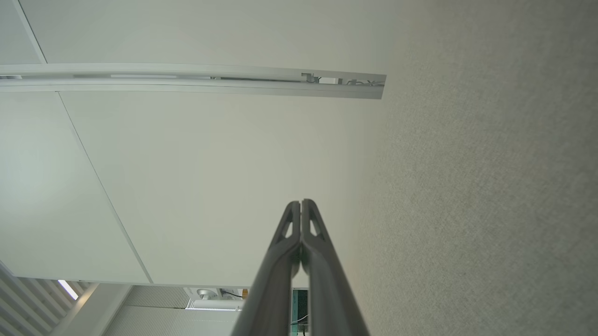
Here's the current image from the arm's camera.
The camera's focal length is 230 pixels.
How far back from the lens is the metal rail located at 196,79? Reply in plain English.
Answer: The metal rail located at 196,79 has a depth from the camera of 69.4 centimetres.
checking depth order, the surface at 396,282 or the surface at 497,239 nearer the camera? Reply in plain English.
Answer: For the surface at 396,282 versus the surface at 497,239, closer to the camera is the surface at 497,239.
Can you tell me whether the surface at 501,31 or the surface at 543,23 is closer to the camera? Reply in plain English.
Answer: In this photo, of the surface at 501,31 and the surface at 543,23, the one closer to the camera is the surface at 543,23.
